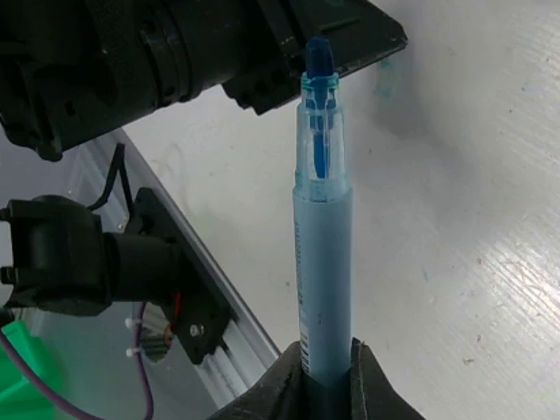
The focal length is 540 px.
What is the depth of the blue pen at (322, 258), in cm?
10.6
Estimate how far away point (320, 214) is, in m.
0.096
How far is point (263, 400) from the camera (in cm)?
10.1
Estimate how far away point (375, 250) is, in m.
0.346
